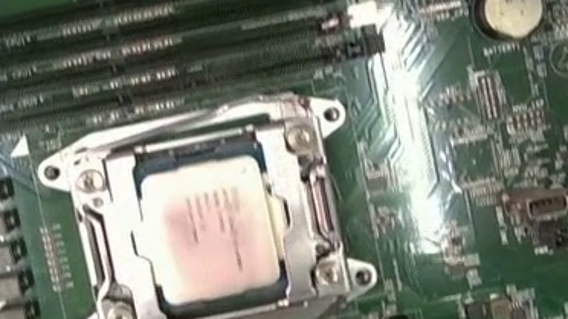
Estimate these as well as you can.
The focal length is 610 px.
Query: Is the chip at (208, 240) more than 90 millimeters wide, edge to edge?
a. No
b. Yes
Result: a
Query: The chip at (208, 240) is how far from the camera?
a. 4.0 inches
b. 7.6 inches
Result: b
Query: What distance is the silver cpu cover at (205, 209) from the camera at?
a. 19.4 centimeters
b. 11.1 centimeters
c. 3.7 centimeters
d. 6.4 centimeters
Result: a
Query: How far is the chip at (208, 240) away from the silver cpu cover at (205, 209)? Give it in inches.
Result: 0.4 inches
